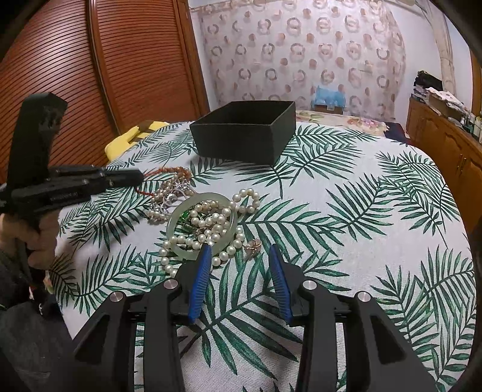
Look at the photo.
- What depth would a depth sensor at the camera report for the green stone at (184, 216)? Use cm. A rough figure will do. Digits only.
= 18
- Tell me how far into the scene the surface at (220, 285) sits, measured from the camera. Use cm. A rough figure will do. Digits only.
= 13
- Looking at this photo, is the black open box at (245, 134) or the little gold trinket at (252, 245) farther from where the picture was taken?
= black open box
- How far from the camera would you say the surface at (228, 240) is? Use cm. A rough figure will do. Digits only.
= 15
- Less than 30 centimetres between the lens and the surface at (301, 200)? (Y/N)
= Y
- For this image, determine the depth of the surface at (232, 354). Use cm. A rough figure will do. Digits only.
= 9
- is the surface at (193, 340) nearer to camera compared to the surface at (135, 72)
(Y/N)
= Y
